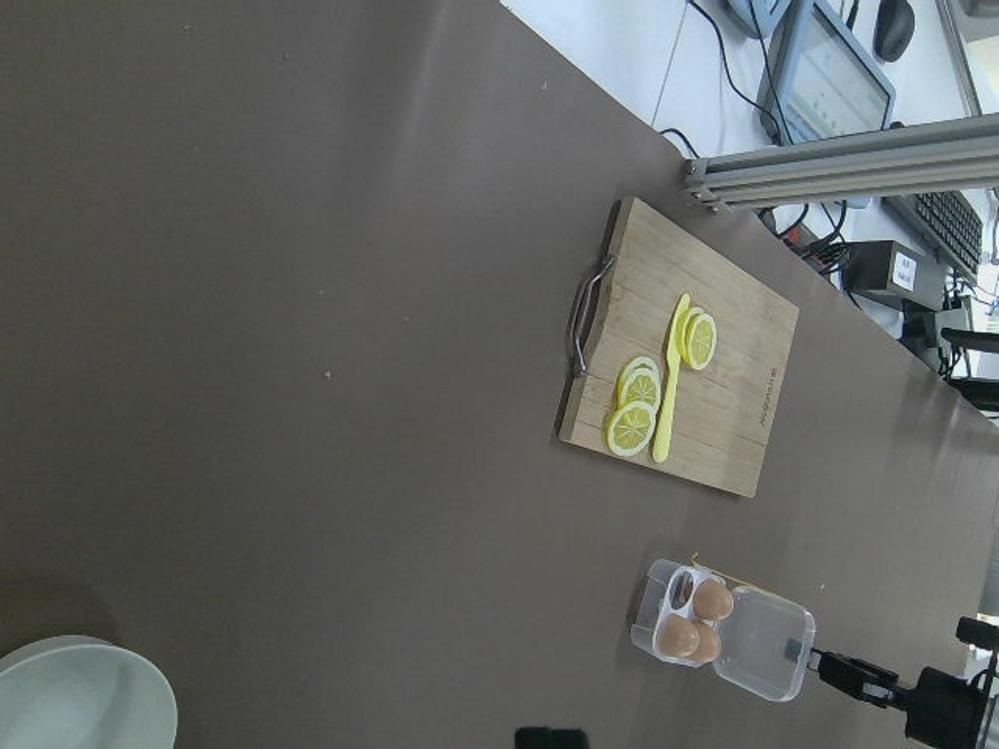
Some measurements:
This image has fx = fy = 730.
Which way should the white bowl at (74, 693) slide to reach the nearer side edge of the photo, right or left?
left
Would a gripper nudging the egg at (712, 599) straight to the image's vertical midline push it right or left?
left
